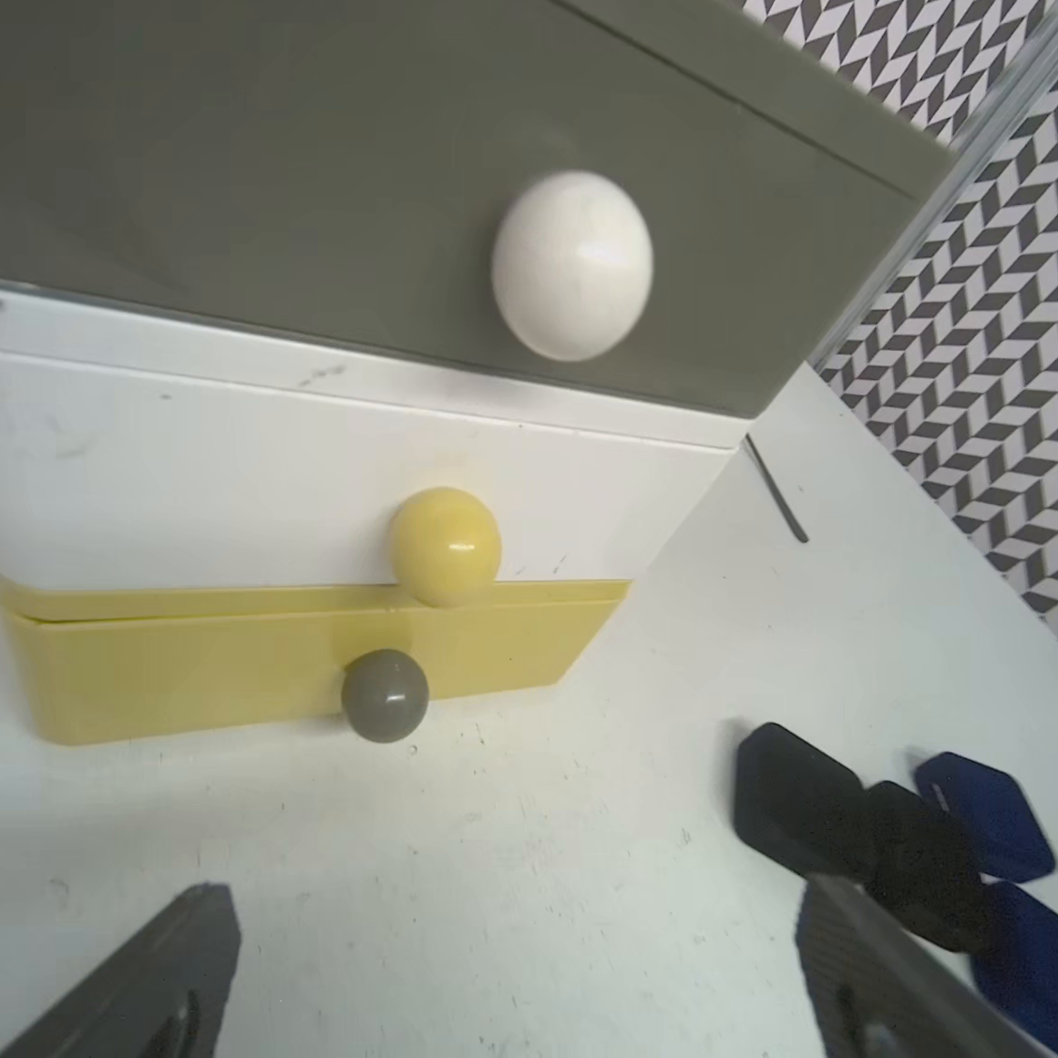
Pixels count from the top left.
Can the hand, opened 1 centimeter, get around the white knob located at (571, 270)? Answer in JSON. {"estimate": false}
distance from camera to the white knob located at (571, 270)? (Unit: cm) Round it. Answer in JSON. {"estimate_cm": 11}
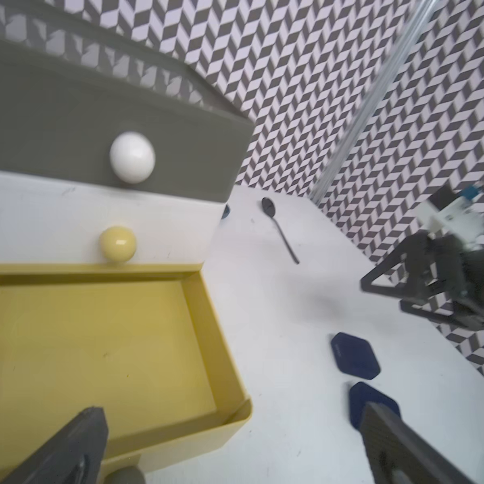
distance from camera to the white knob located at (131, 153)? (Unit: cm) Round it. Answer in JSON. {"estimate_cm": 18}
